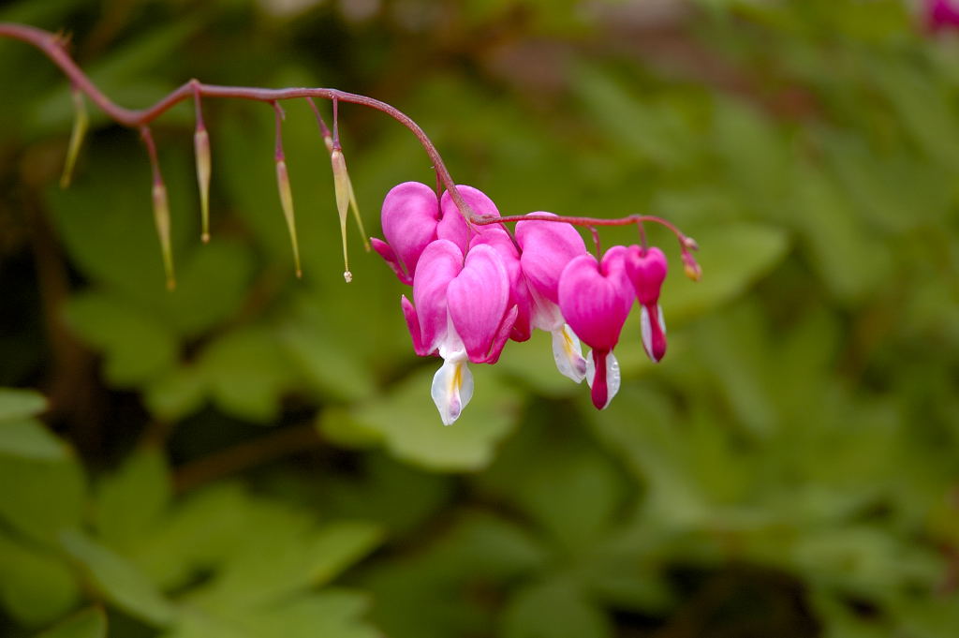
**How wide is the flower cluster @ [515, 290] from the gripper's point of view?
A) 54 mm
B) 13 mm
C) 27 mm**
A)

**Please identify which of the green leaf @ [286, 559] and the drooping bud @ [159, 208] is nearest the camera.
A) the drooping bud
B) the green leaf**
A)

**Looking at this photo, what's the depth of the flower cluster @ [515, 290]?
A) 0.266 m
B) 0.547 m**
A)

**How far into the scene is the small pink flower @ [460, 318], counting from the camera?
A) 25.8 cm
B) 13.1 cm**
A)

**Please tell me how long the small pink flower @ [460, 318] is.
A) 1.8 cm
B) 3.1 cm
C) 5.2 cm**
B)

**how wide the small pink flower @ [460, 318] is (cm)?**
2.0 cm

